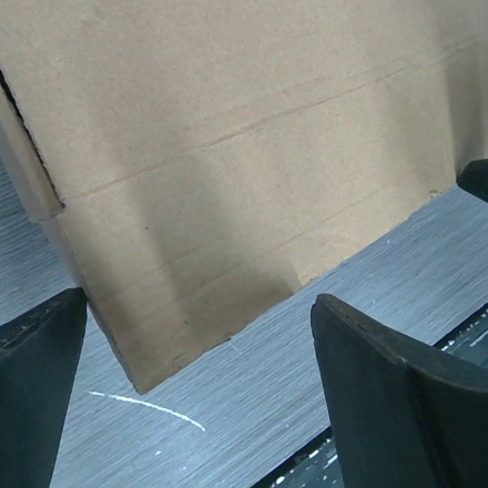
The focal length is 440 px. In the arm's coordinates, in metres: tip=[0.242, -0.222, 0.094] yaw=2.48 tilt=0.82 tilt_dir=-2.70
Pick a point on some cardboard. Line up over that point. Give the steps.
Cardboard: pixel (209, 138)
Spot straight below the gripper: (194, 294)
Error right in the image ≈ 0.003 m
Error up in the image ≈ 0.052 m
Image right, in the arm's axes = (cos(yaw), sin(yaw)) = (cos(2.48), sin(2.48)) = (-0.789, 0.614)
Image up, in the arm's axes = (-sin(yaw), cos(yaw)) = (-0.614, -0.789)
Move = error right × image right + error up × image up = 0.003 × (-0.789, 0.614) + 0.052 × (-0.614, -0.789) = (-0.034, -0.039) m
New position = tip + move = (0.242, -0.222) + (-0.034, -0.039) = (0.208, -0.261) m
Length of the move = √((-0.034)² + (-0.039)²) = 0.052 m
Lined up before the move (within 0.02 m)? 0.052 ≥ 0.02, so no
